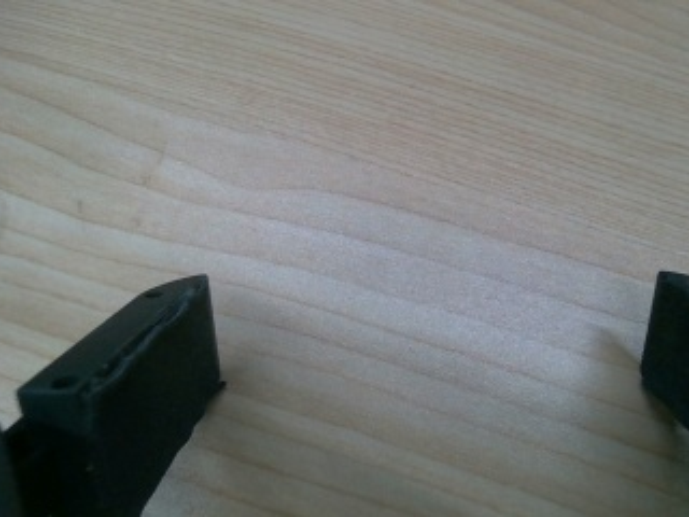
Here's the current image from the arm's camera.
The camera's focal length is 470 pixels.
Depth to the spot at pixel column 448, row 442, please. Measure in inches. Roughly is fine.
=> 4 inches.
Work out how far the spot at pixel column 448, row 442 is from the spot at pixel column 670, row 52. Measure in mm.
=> 134 millimetres.
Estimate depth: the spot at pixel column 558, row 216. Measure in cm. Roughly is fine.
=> 11 centimetres.
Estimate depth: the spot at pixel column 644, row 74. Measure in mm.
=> 131 millimetres.
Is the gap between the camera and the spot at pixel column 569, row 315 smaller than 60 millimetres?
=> No.
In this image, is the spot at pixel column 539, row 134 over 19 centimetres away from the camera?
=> No.
